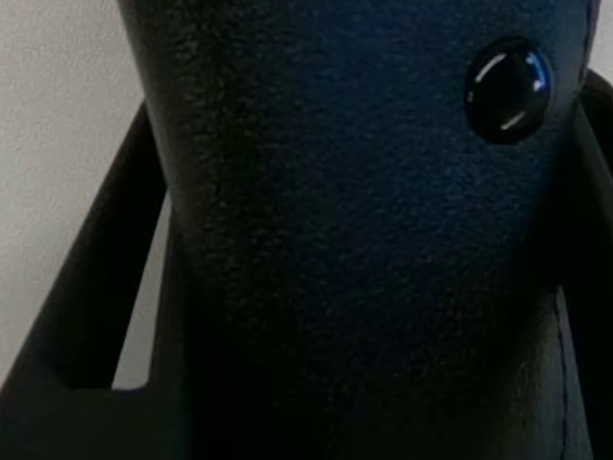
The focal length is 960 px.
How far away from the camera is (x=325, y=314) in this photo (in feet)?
0.299

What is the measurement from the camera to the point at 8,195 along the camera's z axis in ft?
0.431

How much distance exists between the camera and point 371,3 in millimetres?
79

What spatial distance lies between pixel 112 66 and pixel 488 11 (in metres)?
0.061

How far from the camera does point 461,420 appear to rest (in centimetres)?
10.3

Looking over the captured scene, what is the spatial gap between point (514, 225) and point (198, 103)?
0.035 m

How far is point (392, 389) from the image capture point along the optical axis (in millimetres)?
98

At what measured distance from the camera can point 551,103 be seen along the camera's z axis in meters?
0.091

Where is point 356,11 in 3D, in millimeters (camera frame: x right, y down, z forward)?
(4, -18, 78)

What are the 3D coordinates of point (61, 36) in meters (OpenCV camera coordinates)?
(-0.032, -0.026, 0.125)

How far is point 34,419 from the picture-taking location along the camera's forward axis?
7.6 centimetres

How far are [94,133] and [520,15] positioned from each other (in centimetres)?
6.6

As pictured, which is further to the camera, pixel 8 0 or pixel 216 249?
pixel 8 0

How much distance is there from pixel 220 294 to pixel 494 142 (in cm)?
2.9

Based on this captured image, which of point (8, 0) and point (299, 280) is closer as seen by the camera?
point (299, 280)

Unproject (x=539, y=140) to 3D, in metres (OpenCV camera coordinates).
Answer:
(0.022, -0.009, 0.092)

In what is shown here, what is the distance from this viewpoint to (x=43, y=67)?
126mm

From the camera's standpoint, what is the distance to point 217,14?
76mm
